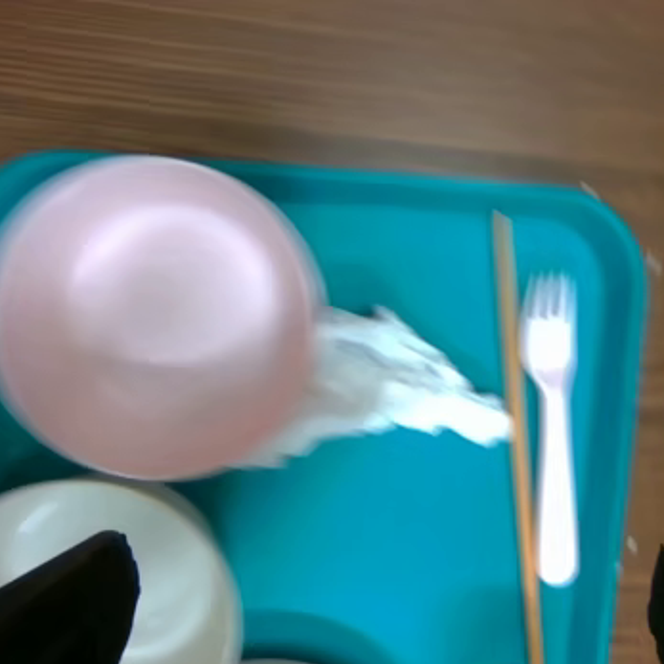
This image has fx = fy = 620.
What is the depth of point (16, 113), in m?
0.255
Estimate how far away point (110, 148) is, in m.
0.264
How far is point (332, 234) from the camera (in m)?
0.282
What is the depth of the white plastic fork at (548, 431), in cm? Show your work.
Physical size ≈ 15.7 cm
Endpoints: (547, 276), (550, 584)
Size in pixels = √((550 − 547)² + (584 − 276)²) = 308 px
Depth = focal length × physical size / size in pixels = 620 × 15.7 / 308 = 31.6 cm
